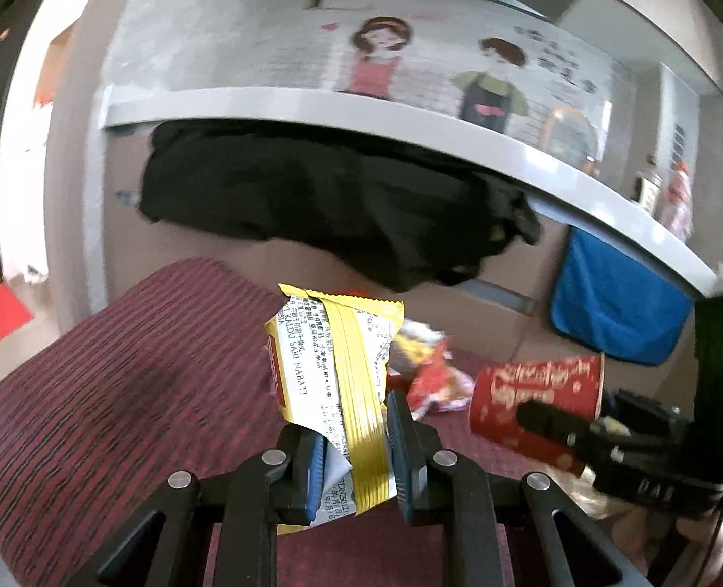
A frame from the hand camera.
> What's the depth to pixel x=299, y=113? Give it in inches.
15.2 inches
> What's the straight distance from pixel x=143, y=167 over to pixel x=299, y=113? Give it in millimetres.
373 millimetres
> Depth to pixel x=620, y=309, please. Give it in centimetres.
38.7 centimetres
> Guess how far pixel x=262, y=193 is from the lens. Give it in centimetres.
44.6 centimetres
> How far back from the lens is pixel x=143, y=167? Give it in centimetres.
48.7 centimetres
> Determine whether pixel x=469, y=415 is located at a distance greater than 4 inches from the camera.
yes
